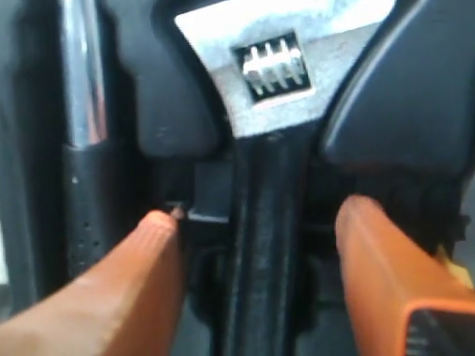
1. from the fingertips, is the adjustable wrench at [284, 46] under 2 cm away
no
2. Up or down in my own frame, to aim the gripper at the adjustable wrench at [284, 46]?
up
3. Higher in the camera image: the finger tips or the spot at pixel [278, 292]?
the finger tips
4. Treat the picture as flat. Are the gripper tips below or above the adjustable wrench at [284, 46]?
below
